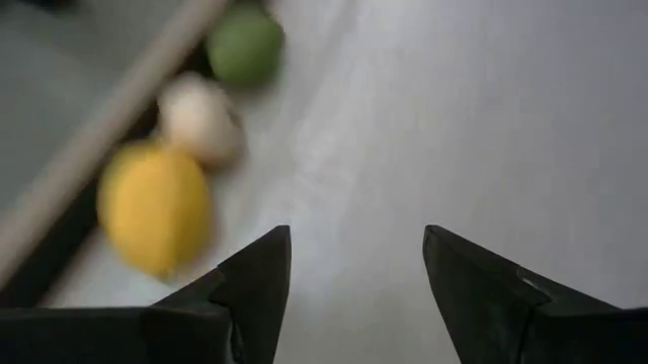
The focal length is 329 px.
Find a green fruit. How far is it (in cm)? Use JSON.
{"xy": [245, 45], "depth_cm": 20.1}
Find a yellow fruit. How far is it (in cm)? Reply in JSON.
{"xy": [157, 207], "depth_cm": 14.7}
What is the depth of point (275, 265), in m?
0.085
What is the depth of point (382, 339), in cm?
18.4
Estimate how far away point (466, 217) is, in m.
0.219
